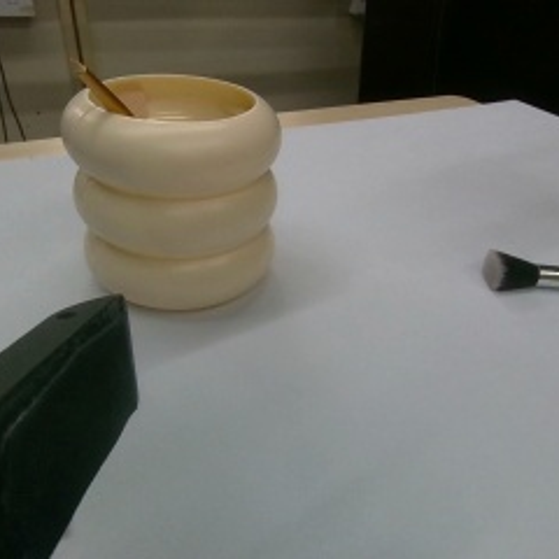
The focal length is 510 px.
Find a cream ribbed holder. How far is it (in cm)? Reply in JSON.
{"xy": [175, 185], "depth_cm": 21.8}
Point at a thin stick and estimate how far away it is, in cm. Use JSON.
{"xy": [110, 101], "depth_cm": 21.3}
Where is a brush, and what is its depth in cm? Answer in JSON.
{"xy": [511, 273], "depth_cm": 30.6}
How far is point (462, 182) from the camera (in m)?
0.441
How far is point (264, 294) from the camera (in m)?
0.284
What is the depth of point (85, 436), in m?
0.076
